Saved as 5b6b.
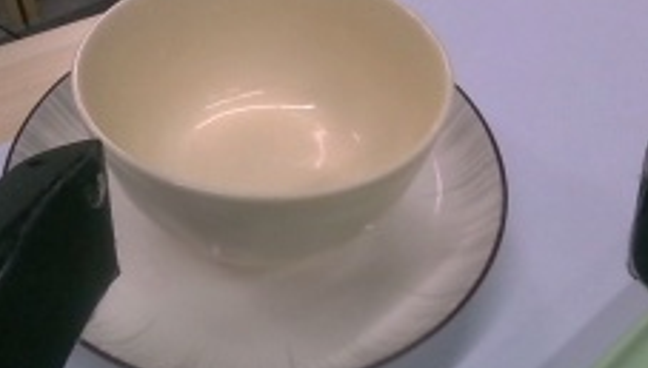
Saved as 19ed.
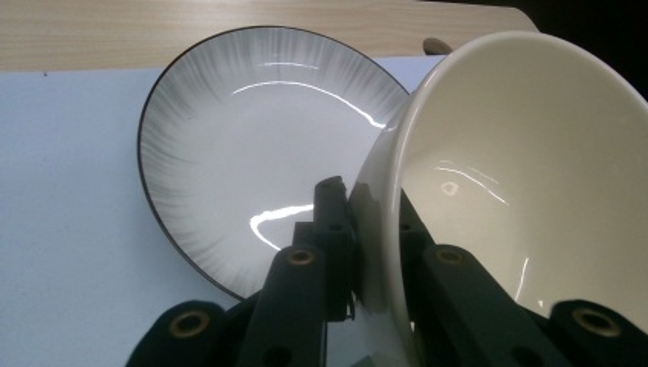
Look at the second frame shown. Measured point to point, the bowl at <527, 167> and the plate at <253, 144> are 14.2 cm apart.
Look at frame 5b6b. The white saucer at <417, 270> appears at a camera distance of 22.5 cm.
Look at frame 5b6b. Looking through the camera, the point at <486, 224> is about 22.0 cm away.
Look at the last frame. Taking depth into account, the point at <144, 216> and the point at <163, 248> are 1.9 cm apart.
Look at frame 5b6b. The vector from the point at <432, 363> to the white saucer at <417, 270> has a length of 3.2 cm.
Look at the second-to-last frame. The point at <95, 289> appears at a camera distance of 8.8 cm.
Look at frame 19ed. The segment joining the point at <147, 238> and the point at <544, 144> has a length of 17.5 cm.
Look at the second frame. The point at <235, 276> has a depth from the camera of 15.3 cm.
